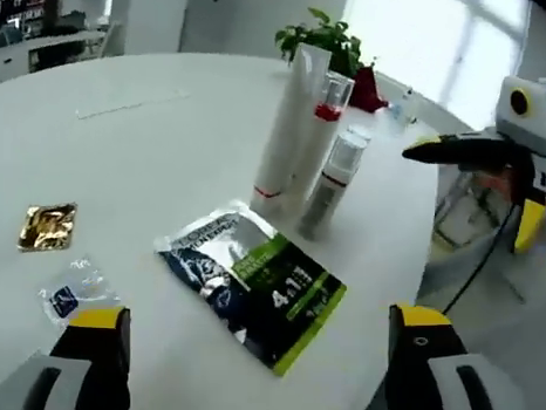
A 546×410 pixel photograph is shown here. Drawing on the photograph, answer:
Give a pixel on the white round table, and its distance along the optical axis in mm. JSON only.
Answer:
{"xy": [142, 150], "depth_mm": 315}

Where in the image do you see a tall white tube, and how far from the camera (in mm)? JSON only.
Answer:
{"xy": [284, 138], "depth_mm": 223}

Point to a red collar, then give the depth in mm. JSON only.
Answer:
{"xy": [328, 110], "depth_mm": 243}

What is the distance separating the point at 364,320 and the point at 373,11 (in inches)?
103.81

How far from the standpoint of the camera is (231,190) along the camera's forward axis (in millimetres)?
306

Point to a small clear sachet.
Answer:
[79,292]

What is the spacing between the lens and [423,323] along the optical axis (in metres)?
0.078

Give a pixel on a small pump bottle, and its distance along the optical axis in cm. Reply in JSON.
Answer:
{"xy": [333, 183], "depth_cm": 23.0}

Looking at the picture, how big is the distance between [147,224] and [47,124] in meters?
0.333

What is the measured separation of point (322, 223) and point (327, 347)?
13.0cm

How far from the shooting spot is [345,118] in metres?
0.734

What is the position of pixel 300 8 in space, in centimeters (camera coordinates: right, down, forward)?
(35.0, -210.3, 205.2)

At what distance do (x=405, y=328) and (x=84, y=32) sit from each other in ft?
10.136

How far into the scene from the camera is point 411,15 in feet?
5.029

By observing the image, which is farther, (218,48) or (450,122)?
(218,48)

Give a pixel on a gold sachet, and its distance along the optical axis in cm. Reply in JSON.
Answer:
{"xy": [47, 226], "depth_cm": 17.5}

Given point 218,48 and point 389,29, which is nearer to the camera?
point 389,29

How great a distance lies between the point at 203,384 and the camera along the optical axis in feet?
0.449

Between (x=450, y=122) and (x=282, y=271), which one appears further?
(x=450, y=122)

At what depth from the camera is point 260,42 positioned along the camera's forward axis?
2.475m

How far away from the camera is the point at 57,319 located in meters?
0.123

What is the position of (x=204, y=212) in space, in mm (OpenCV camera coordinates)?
(-75, 9, 264)

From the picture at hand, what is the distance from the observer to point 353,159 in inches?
8.60
